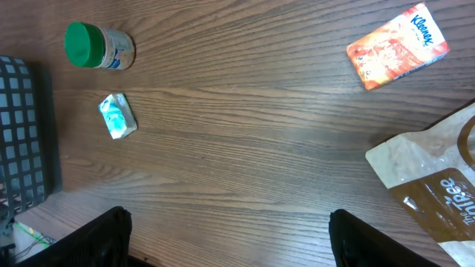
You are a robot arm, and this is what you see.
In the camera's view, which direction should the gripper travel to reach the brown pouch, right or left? Right
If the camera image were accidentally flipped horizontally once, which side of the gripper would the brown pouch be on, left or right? Left
